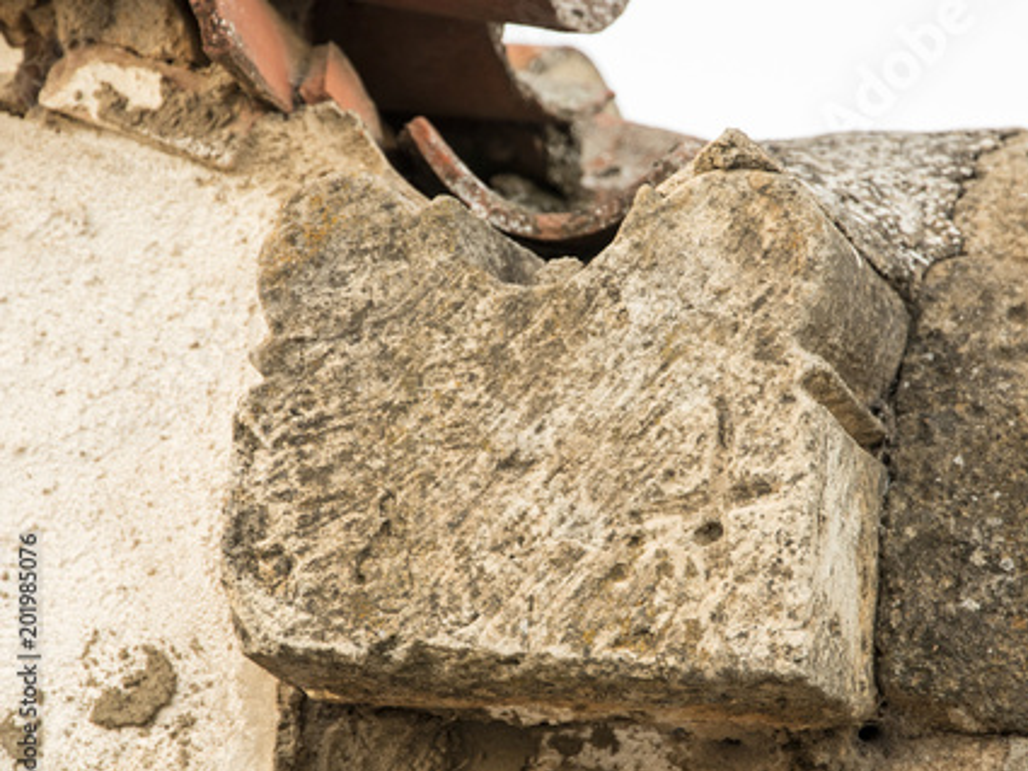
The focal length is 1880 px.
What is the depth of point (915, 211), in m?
1.391
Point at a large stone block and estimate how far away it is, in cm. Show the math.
Pixel: (564, 460)
Edge pixels: (240, 460), (879, 465)
Span in the image = √((879 - 240)² + (465 - 460)²) = 639 px
Physical span ≈ 40.0 cm
Distance from the camera = focal length · physical span / span in the image = 1880 · 40.0 / 639 = 117.7 cm
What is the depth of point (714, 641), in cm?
109.0
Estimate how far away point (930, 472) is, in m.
1.257
